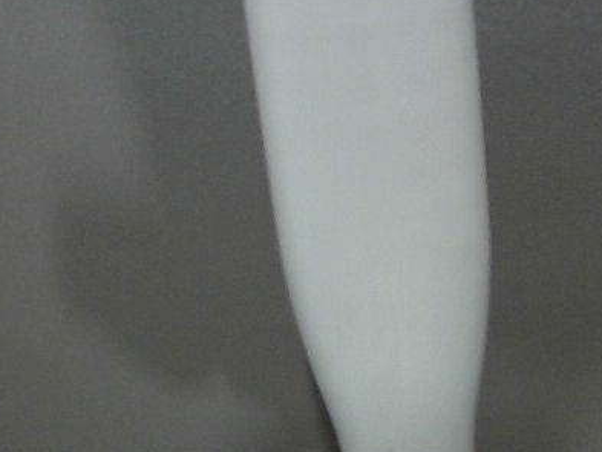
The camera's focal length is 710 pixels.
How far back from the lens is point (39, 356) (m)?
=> Roughly 0.198 m.
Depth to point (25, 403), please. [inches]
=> Depth: 7.9 in.
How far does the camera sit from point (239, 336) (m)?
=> Approximately 0.193 m.
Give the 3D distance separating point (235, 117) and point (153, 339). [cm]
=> Roughly 6.3 cm.
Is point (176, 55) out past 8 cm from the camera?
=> Yes.
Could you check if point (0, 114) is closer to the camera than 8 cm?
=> No.
